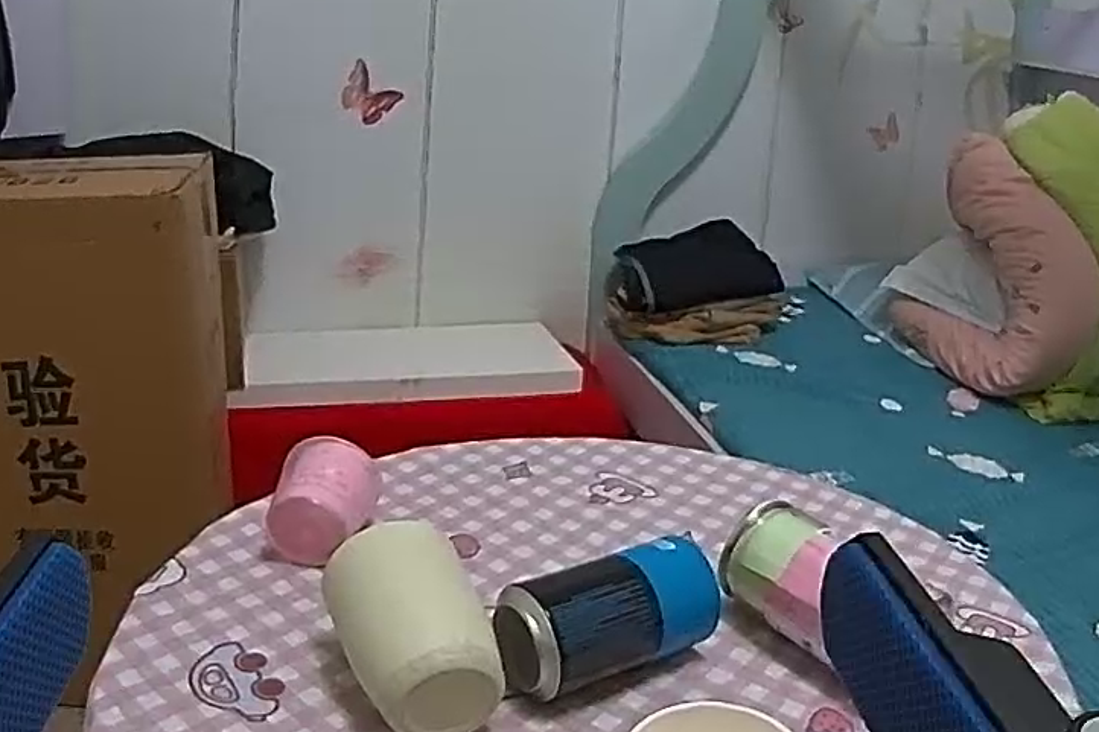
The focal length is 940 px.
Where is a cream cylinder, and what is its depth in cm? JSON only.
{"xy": [407, 614], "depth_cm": 42.8}
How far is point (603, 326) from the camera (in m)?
1.964
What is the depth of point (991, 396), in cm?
152.6
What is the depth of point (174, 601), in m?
0.532
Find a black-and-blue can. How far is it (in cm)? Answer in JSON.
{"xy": [576, 627], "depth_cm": 43.9}
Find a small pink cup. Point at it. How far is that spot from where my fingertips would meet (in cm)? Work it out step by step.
Where the fingertips would meet: at (454, 522), depth ≈ 13.1 cm
Small pink cup: at (321, 504), depth ≈ 56.7 cm
Forward = object depth - fingertip depth = 56.7 - 13.1 = 43.6 cm
Right of the fingertips ≈ -8.3 cm
Down from the fingertips ≈ 10.6 cm
Straight-line distance = √(forward² + right² + down²) = √(43.6² + (-8.3)² + 10.6²) = 45.6 cm
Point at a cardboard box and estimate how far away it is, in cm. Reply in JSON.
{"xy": [52, 297], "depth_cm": 113.9}
